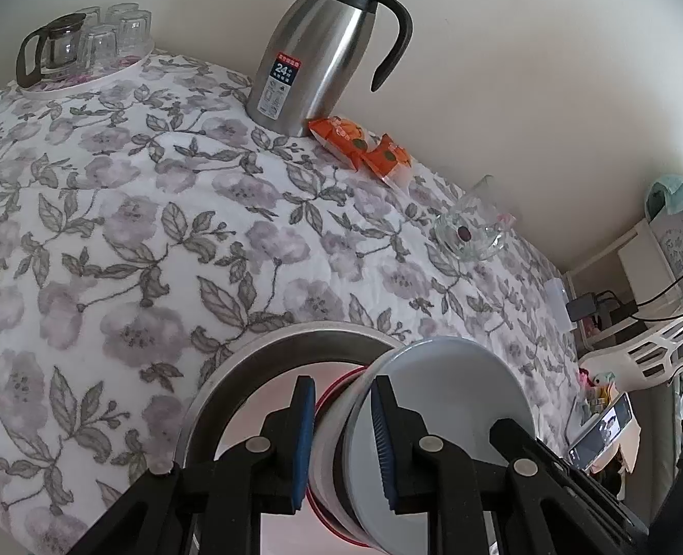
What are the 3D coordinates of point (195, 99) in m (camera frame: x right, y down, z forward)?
(-0.214, -0.271, 0.379)

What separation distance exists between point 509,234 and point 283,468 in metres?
0.647

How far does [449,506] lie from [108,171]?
1.281 ft

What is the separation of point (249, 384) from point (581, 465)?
556 millimetres

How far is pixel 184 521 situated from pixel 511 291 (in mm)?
541

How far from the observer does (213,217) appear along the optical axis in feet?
0.974

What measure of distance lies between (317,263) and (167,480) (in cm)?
27.9

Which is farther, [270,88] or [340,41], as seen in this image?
[270,88]

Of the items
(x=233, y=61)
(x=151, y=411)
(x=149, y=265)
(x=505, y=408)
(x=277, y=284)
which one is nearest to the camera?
(x=505, y=408)

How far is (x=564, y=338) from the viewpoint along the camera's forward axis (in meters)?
0.523

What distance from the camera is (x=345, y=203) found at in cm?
39.1

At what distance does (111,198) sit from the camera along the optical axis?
253 millimetres

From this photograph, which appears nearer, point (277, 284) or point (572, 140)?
point (277, 284)

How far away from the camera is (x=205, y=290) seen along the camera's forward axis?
26.1cm

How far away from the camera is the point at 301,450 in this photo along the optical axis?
7.9cm

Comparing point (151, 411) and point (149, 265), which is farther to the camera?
point (149, 265)

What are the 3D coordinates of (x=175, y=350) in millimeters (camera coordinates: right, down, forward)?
(-134, 57, 224)

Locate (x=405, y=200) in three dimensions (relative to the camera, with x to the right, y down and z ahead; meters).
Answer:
(0.092, -0.113, 0.442)

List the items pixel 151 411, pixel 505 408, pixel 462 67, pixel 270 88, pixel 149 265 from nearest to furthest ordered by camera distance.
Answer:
pixel 505 408 < pixel 151 411 < pixel 149 265 < pixel 270 88 < pixel 462 67

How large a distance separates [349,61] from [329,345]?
35.9 cm

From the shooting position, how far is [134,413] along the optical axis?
18.4 cm

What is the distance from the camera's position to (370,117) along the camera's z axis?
520 millimetres

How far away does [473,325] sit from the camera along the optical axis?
0.393m
